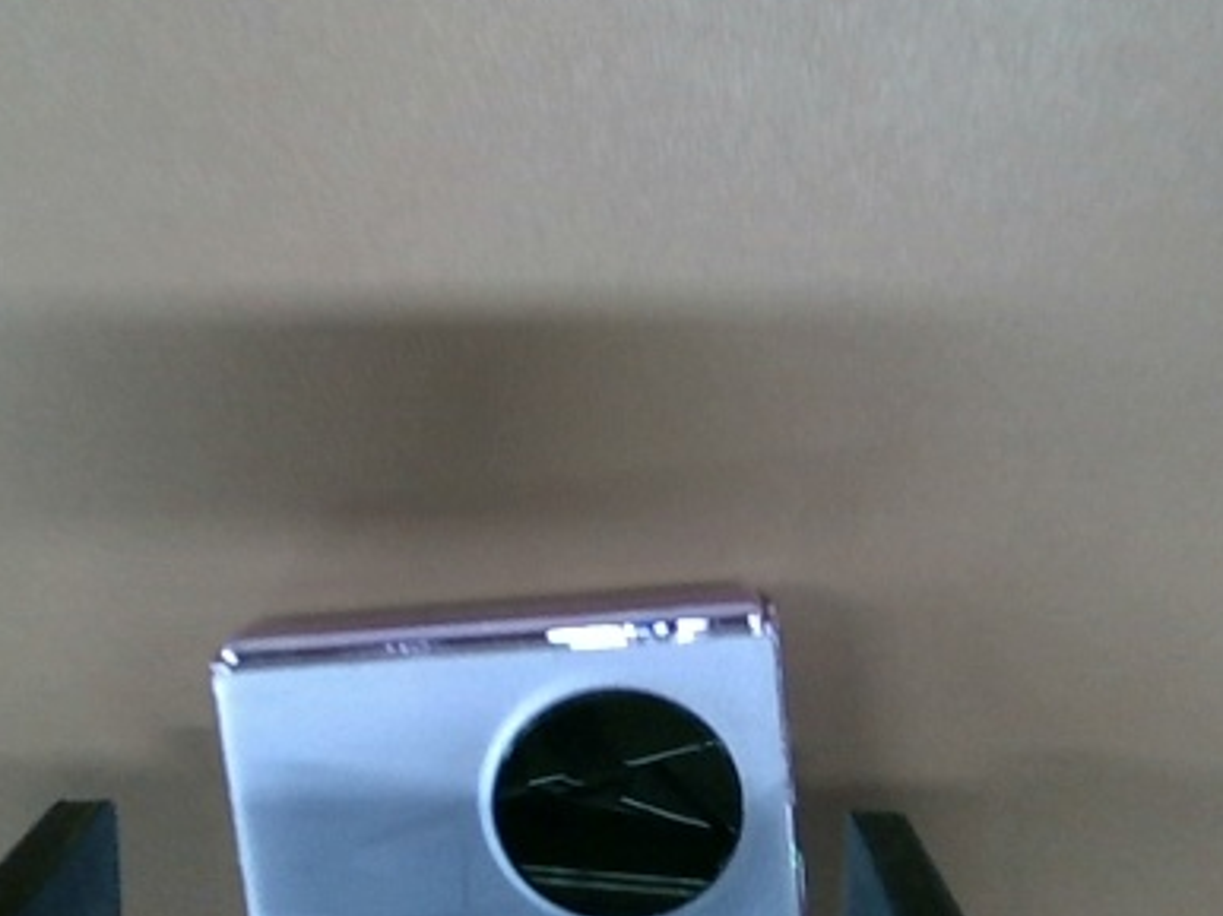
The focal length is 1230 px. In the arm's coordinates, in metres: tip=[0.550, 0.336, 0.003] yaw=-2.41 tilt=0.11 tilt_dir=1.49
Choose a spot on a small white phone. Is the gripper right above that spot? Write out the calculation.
Small white phone: at (511, 809)
Going straight down, the gripper lands at: (484, 836)
Offset right in the picture ≈ 0.005 m
Offset up in the picture ≈ 0.008 m
Picture right, in the arm's axes = (cos(yaw), sin(yaw)) = (cos(-2.41), sin(-2.41)) = (-0.744, -0.668)
Picture up, in the arm's axes = (-sin(yaw), cos(yaw)) = (0.668, -0.744)
Move = offset right × picture right + offset up × picture up = 0.005 × (-0.744, -0.668) + 0.008 × (0.668, -0.744) = (0.002, -0.009) m
Goal = tip + move = (0.550, 0.336) + (0.002, -0.009) = (0.552, 0.327) m
Distance to move = √(0.002² + (-0.009)²) = 0.009 m
Lined up (within 0.02 m)? 0.009 < 0.02, so yes
